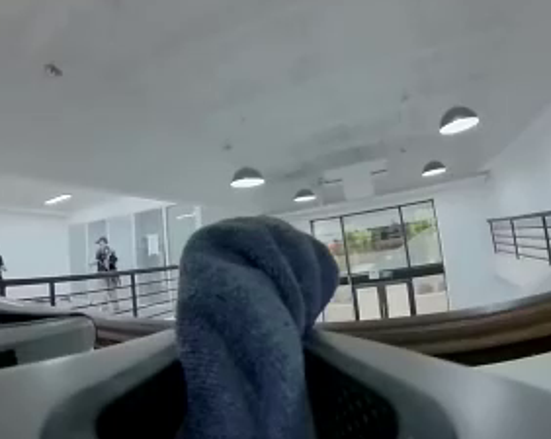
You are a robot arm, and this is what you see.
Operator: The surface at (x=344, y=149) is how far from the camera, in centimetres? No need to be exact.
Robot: 675 centimetres
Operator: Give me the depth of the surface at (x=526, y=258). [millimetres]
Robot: 4675 millimetres
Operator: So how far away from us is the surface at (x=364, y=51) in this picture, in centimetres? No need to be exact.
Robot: 351 centimetres
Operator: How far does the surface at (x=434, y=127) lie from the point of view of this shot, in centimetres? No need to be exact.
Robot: 587 centimetres
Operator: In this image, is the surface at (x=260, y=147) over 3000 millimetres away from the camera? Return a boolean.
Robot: true
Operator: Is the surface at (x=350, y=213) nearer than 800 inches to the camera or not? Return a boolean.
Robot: true
